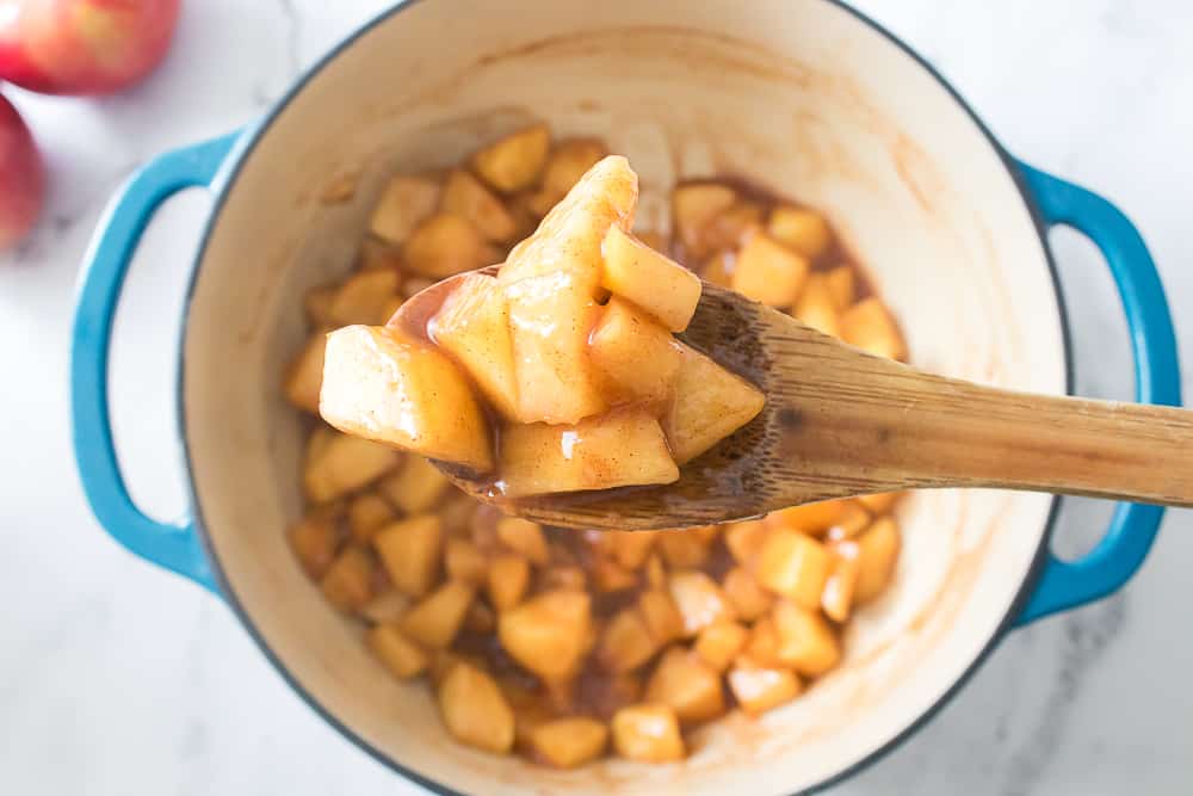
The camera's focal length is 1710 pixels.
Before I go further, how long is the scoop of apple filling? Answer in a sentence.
My estimate is 9.6 centimeters.
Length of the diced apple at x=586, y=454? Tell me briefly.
Probably 3.8 centimeters.
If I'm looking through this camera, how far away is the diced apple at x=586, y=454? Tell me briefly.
Maybe 38.0 centimeters.
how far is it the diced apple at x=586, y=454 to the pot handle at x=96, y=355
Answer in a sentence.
That's roughly 14.0 centimeters.
